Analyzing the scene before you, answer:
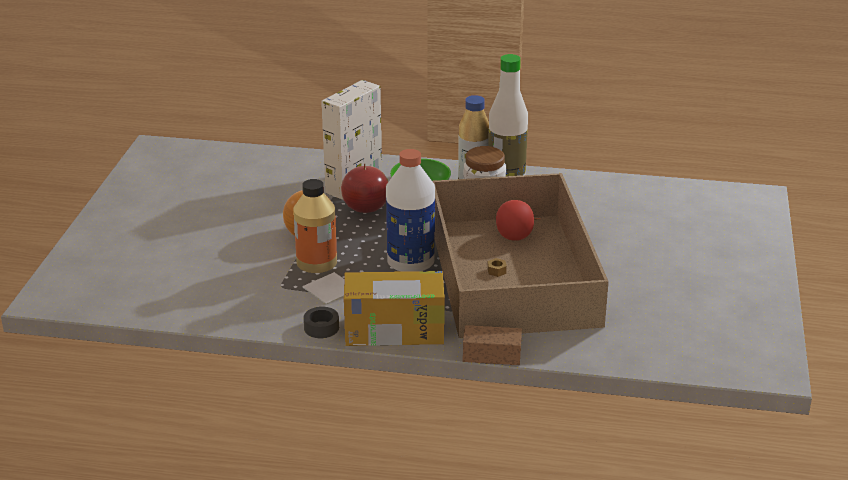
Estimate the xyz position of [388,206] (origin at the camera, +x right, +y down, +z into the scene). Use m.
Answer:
(-0.050, -0.047, 1.916)

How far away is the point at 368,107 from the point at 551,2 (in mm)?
3296

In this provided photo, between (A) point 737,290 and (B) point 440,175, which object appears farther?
(B) point 440,175

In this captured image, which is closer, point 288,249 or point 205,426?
point 288,249

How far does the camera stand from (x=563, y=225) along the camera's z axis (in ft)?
6.70

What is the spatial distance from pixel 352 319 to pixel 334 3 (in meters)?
3.64

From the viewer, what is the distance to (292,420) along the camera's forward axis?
10.168ft

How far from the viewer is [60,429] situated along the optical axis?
3072 millimetres

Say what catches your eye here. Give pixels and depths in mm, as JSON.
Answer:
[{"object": "box", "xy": [394, 308], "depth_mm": 1770}, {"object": "tile", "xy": [327, 288], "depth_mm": 1913}]

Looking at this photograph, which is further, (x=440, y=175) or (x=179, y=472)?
(x=179, y=472)

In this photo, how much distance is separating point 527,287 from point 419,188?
22.3cm

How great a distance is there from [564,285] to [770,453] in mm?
1405

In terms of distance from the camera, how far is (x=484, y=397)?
10.402 feet

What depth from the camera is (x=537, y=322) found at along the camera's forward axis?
1.82 meters

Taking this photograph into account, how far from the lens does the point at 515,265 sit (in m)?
1.96

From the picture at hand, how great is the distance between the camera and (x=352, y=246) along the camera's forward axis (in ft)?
6.60

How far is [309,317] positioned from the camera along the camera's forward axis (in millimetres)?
1828

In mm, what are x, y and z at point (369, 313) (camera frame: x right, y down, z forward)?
(-71, 96, 1773)
